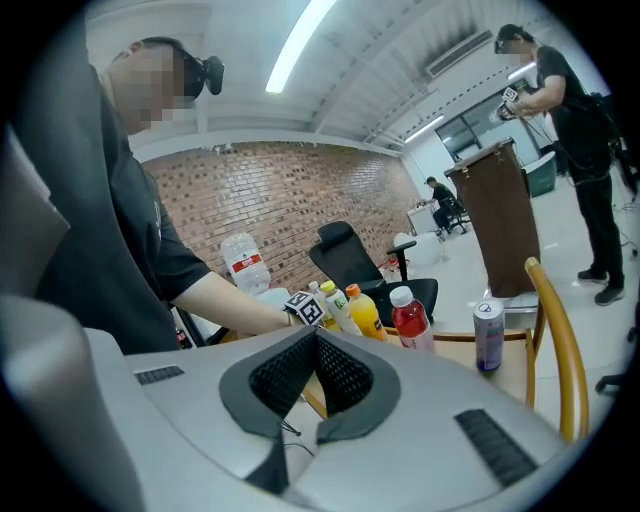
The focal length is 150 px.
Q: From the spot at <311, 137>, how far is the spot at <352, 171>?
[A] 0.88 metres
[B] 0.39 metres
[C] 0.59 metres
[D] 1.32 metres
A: A
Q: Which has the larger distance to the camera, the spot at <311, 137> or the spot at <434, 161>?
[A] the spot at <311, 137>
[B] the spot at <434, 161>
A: B
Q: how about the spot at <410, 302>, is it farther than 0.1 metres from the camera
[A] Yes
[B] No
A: A
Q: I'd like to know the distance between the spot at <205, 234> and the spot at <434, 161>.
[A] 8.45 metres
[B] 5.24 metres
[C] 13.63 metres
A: B
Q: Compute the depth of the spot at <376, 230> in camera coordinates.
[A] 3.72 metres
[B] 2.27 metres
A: B
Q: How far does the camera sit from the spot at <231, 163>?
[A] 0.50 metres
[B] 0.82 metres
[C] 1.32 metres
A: C
